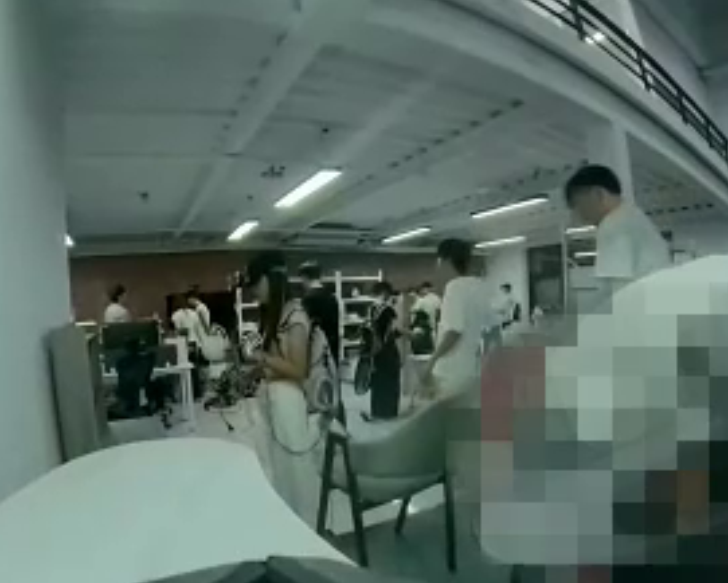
Q1. Between point (439, 100) and point (60, 272), which is nearer the lens? Answer in JSON.
A1. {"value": "point (60, 272)"}

Q2. what's the real distance point (60, 272) to point (175, 517)
(in feet) Round it. Answer in JSON.
A2. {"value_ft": 5}

Q3. Please report the distance between the lens and point (315, 173). (in feet) Round it. Answer in JSON.
A3. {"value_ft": 12}

Q4. Checking: how far is point (361, 25) from my camera right now (feet)? Round it. Answer in JSON.
A4. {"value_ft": 6}

Q5. Tell me which of point (127, 552) and point (184, 527) is more distant from the lens. Answer in JSON.
A5. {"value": "point (184, 527)"}

Q6. In the actual world, point (439, 100) is how far from point (361, 25) (feet)? Round it. Answer in JSON.
A6. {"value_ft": 5}

